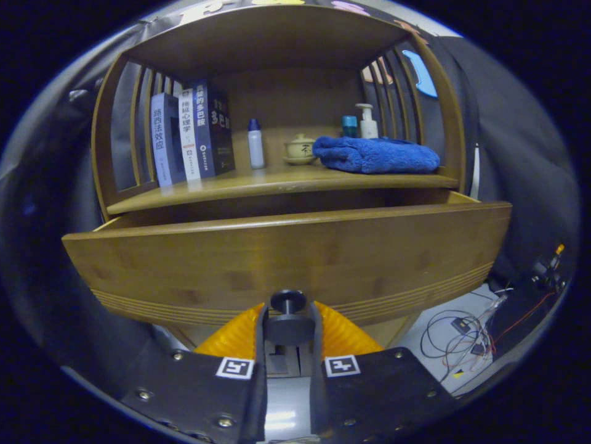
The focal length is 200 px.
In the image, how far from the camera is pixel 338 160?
0.938 feet

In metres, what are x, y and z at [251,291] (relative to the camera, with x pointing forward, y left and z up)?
(0.139, 0.033, -0.059)

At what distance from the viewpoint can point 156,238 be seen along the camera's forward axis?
12.3 centimetres

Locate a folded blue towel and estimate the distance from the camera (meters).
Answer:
(377, 155), 0.232 meters

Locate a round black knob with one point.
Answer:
(288, 303)

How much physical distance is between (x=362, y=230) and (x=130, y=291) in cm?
22.5

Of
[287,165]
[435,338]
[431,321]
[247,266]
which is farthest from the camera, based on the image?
[431,321]

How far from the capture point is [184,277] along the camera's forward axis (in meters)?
0.133

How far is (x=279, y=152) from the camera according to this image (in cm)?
52.5

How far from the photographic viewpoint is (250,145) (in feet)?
1.377

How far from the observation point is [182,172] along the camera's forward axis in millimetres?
383

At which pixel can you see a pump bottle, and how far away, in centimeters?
(367,121), 42.7 centimeters

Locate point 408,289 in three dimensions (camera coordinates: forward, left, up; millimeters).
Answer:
(151, -102, -68)

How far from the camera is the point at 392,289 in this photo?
0.486ft

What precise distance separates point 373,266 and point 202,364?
13.0cm

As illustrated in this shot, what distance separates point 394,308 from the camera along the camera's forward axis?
0.495 feet

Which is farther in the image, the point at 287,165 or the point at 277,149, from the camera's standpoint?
the point at 277,149

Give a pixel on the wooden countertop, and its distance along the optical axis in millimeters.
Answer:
(268,183), 218 millimeters

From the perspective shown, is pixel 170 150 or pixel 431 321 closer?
pixel 170 150

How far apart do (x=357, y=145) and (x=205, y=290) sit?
0.838 feet

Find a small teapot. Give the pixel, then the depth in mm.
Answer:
(300,150), 416 mm

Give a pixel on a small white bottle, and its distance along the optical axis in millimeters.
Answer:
(257, 143), 418 millimeters

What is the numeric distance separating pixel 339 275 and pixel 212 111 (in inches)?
16.81
